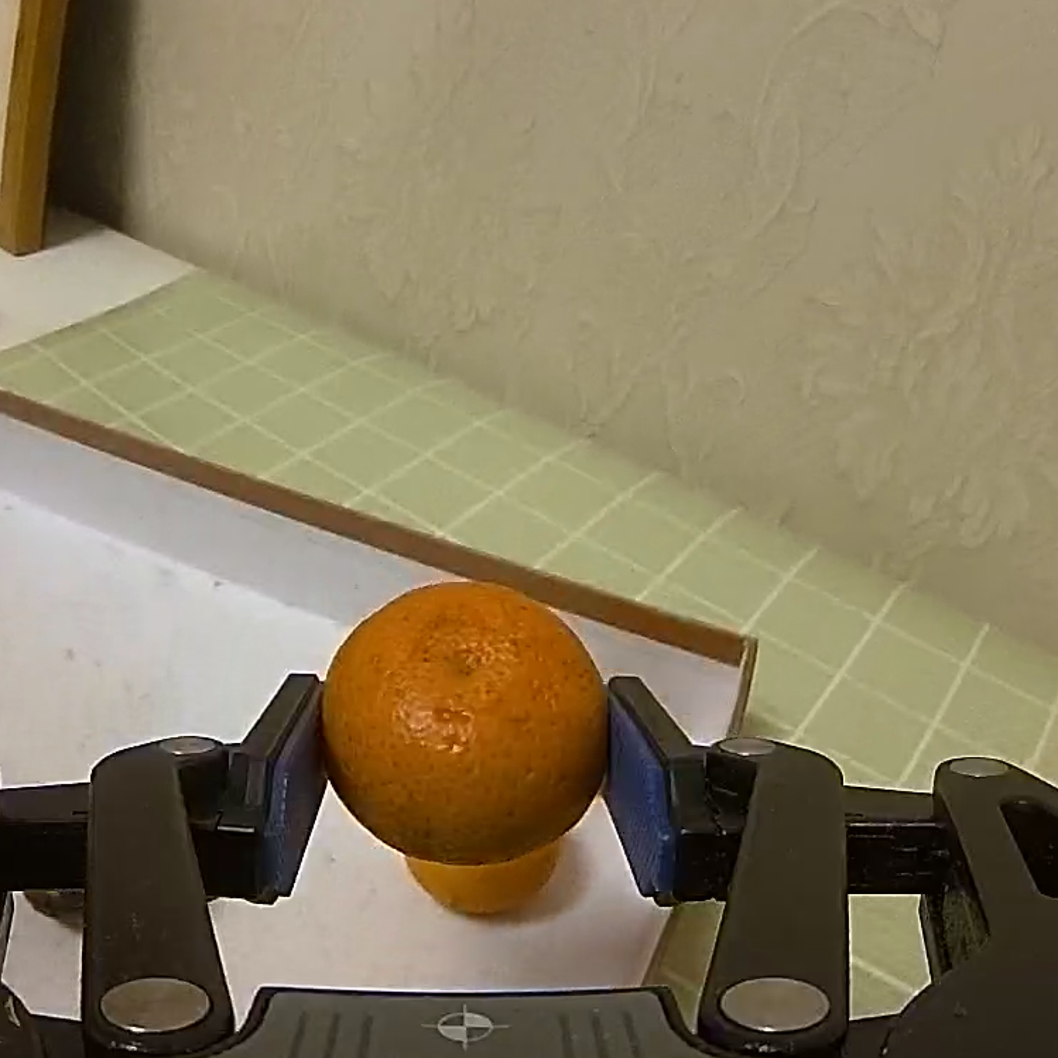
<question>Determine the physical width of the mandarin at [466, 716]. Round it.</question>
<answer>Somewhere near 4 cm.</answer>
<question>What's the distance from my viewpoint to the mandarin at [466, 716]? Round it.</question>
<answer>About 12 cm.</answer>
